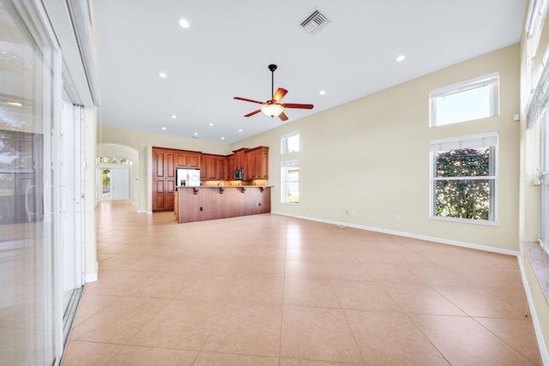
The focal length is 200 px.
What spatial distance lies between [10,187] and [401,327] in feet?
8.12

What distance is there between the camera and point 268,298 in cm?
188

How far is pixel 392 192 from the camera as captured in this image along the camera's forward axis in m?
4.29

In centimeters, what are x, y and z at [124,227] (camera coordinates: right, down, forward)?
(-383, 114, 500)

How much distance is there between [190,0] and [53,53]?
167 centimetres

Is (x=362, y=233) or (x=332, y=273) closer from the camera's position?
(x=332, y=273)

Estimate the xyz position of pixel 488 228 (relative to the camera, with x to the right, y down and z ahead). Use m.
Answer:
(3.51, 0.75, 3.20)

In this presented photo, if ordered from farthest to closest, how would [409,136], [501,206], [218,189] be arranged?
1. [218,189]
2. [409,136]
3. [501,206]

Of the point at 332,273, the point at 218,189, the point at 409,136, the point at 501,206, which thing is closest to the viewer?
the point at 332,273

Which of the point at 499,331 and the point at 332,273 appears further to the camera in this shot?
the point at 332,273

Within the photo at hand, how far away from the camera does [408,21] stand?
2.56 metres

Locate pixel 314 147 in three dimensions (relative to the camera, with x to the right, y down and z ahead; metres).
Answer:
(1.22, -1.10, 5.97)

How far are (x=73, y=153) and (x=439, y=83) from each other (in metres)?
5.69

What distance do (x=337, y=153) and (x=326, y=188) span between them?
1033 millimetres

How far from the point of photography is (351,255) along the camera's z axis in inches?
121

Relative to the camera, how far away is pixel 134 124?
686cm

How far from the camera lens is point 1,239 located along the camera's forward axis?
73cm

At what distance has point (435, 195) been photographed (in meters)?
3.79

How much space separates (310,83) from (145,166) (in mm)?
7188

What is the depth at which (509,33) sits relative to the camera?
9.21 ft

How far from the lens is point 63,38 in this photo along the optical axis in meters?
1.29

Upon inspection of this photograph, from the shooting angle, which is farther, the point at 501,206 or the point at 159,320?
the point at 501,206

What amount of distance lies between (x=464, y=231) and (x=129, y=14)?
5.99 meters
